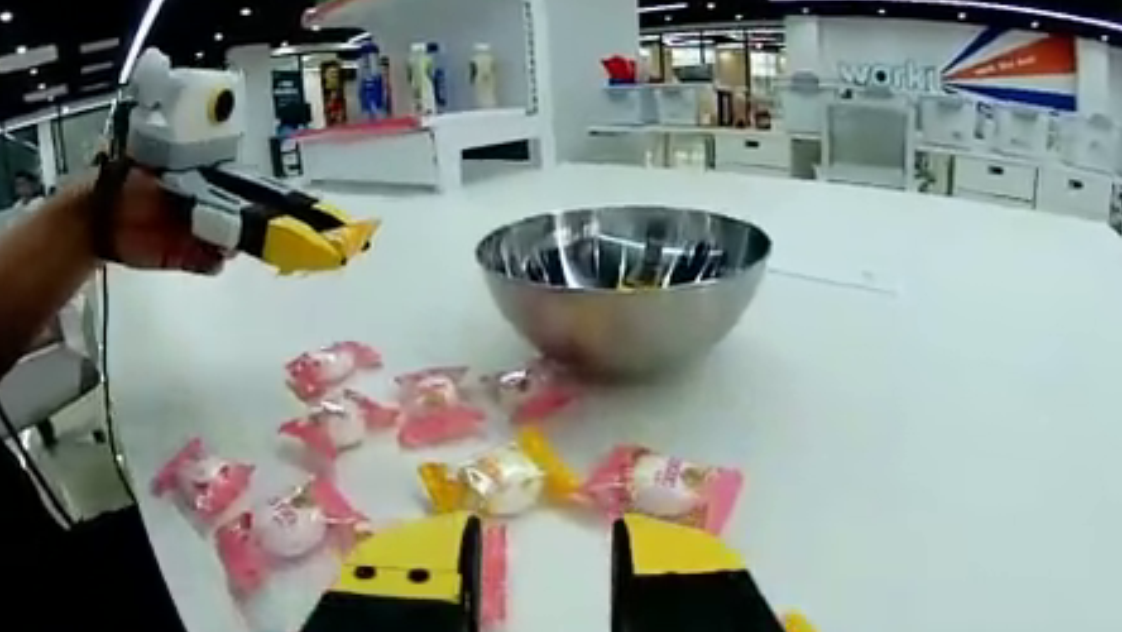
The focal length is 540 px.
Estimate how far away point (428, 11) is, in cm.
137.6
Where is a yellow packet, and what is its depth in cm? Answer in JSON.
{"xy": [504, 481], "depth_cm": 23.7}
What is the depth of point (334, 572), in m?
0.198
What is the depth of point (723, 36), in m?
5.712
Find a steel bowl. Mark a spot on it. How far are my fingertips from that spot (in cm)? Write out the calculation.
Where the fingertips would meet: at (590, 481), depth ≈ 12.8 cm
Steel bowl: at (620, 291), depth ≈ 27.0 cm
Ahead = object depth − fingertip depth = 27.0 − 12.8 = 14.2 cm
Right of the fingertips ≈ 2.7 cm
Down from the fingertips ≈ -4.1 cm
Straight-line distance = √(ahead² + right² + down²) = √(14.2² + 2.7² + (-4.1)²) = 15.0 cm
